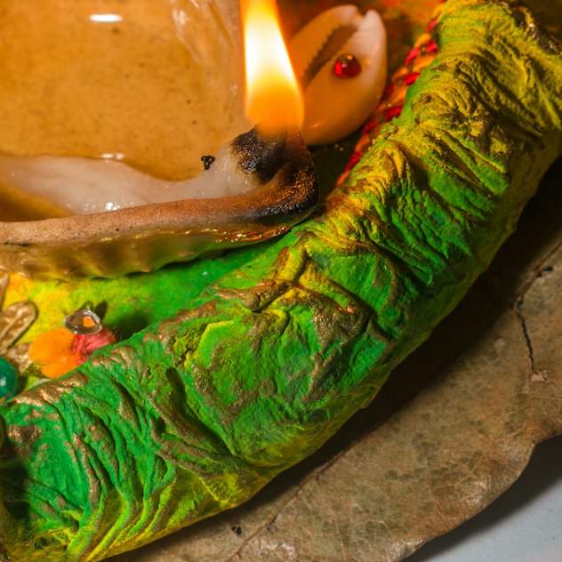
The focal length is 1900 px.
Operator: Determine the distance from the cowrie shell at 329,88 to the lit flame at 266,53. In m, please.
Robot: Approx. 0.016 m
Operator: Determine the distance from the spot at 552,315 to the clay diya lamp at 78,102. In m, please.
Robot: Approx. 0.074 m
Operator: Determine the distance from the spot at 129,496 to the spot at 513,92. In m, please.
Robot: Approx. 0.073 m
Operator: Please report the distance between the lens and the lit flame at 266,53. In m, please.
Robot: Approx. 0.249 m
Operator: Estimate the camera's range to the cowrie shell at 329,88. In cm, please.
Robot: Approx. 26.2 cm
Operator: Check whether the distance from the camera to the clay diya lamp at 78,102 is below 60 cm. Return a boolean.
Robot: True
